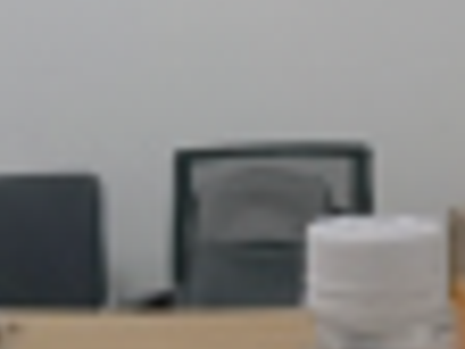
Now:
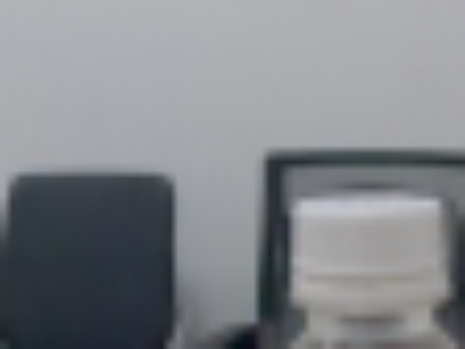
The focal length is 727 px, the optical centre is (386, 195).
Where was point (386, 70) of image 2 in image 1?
[279, 76]
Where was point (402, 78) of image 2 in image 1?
[293, 83]
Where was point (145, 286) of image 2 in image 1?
[79, 267]
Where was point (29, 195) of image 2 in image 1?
out of view
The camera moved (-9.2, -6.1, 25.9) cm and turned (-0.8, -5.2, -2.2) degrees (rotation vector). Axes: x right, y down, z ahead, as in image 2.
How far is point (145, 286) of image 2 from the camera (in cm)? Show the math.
In image 1: (79, 267)
Lens distortion: too large to triangulate
Estimated depth ≈ 136.6 cm
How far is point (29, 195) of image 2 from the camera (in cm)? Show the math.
In image 1: out of view, so can't triangulate
Estimated depth ≈ 139.2 cm
